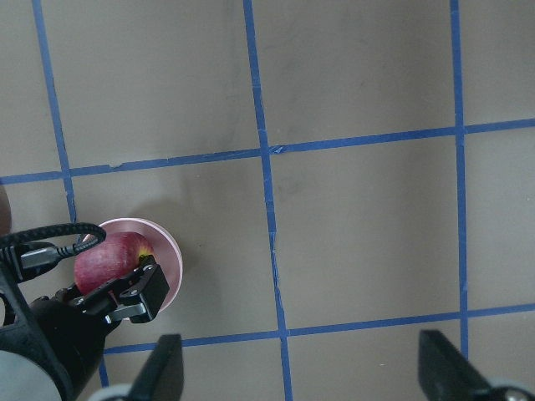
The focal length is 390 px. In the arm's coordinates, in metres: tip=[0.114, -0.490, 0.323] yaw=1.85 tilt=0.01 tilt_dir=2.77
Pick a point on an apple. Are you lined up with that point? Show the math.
Apple: at (114, 258)
Spot straight below the gripper: (279, 224)
Gap right in the image ≈ -0.166 m
Gap up in the image ≈ -0.016 m
Image right, in the arm's axes = (cos(yaw), sin(yaw)) = (cos(1.85), sin(1.85)) = (-0.276, 0.961)
Image up, in the arm's axes = (-sin(yaw), cos(yaw)) = (-0.961, -0.276)
Move = gap right × image right + gap up × image up = -0.166 × (-0.276, 0.961) + (-0.016) × (-0.961, -0.276) = (0.061, -0.155) m
New position = tip + move = (0.114, -0.490) + (0.061, -0.155) = (0.175, -0.645) m
Distance to move = √(0.061² + (-0.155)²) = 0.167 m
Lined up (within 0.02 m)? 0.167 ≥ 0.02, so no
